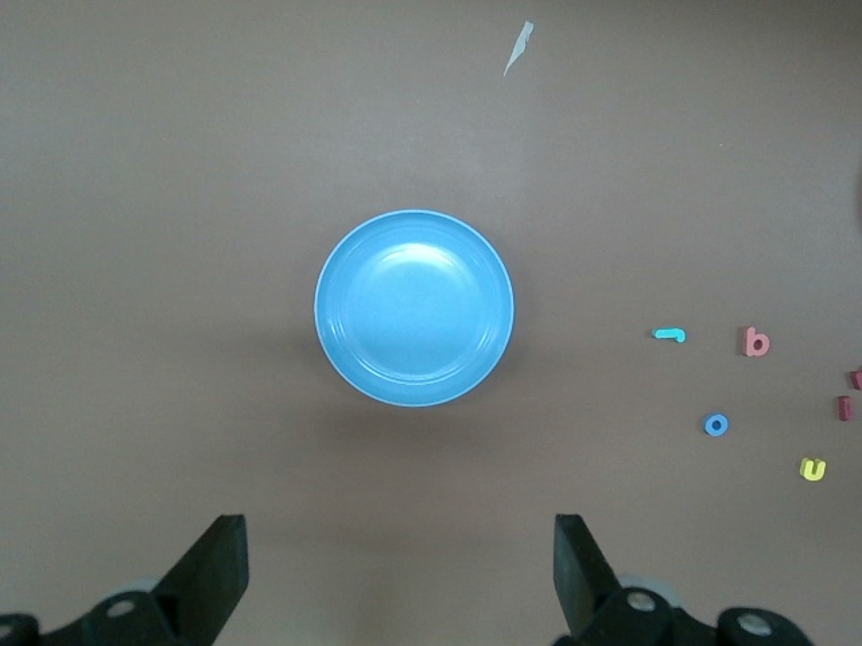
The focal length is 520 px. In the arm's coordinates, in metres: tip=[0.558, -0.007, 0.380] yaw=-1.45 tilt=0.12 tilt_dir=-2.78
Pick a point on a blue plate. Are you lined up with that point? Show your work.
Blue plate: at (414, 302)
Spot straight below the gripper: (414, 315)
Offset right in the picture ≈ 0.000 m
Offset up in the picture ≈ 0.013 m
Picture right, in the arm's axes = (cos(yaw), sin(yaw)) = (cos(-1.45), sin(-1.45)) = (0.121, -0.993)
Picture up, in the arm's axes = (-sin(yaw), cos(yaw)) = (0.993, 0.121)
Move = offset right · picture right + offset up · picture up = 0.000 · (0.121, -0.993) + 0.013 · (0.993, 0.121) = (0.013, 0.002) m
New position = tip + move = (0.558, -0.007) + (0.013, 0.002) = (0.571, -0.005) m
Distance to move = √(0.013² + 0.002²) = 0.013 m
Lined up (within 0.02 m)? 0.013 < 0.02, so yes
